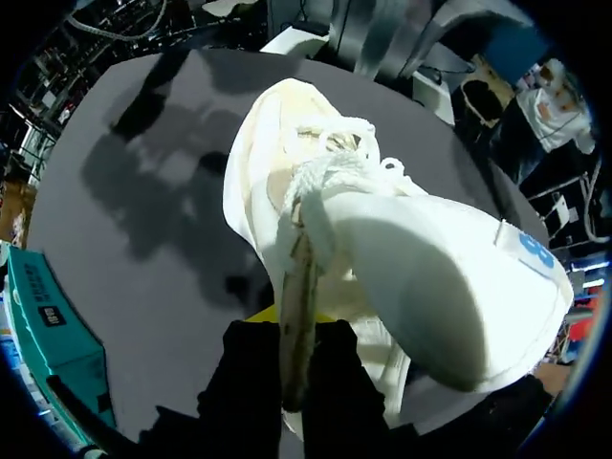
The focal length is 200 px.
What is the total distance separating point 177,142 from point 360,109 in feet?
0.898

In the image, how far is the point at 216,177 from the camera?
0.749 ft

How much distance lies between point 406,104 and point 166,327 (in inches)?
19.65

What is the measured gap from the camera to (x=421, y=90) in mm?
575

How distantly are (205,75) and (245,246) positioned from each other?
1.060 feet

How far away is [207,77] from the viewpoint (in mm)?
258

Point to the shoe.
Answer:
(411, 259)

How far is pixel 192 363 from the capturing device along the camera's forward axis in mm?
187

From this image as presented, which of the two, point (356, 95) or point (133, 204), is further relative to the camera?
point (356, 95)

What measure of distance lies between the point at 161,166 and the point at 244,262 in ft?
0.604

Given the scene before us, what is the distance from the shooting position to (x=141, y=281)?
0.659 ft

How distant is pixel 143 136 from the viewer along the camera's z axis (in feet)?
0.771

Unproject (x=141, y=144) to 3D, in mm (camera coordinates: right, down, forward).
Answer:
(-257, -137, 232)

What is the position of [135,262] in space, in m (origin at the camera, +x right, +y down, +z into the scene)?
(-0.222, 0.045, 0.204)

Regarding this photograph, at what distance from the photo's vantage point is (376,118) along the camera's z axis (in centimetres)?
25.6

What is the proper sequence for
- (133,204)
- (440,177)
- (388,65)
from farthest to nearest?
(388,65) > (440,177) > (133,204)

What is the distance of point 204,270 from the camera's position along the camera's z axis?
0.689 feet

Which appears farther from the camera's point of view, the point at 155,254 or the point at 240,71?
the point at 240,71
